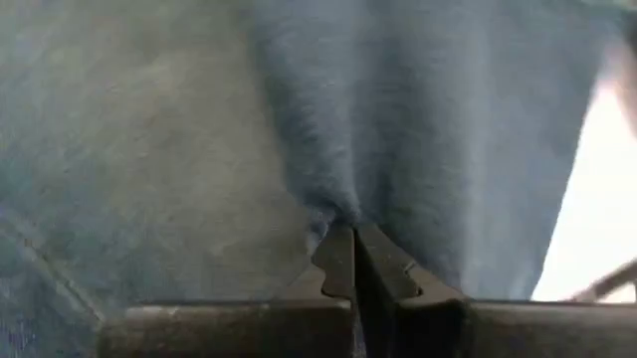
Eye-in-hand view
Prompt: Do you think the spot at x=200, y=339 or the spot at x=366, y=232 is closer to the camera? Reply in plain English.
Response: That would be the spot at x=200, y=339.

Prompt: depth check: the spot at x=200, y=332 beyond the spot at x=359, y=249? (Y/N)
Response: N

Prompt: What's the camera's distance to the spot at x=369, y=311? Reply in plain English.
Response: 0.080 meters from the camera.

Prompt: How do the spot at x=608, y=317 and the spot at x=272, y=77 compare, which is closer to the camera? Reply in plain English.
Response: Looks like the spot at x=608, y=317.

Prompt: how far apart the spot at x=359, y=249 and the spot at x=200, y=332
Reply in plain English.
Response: They're about 0.055 meters apart.

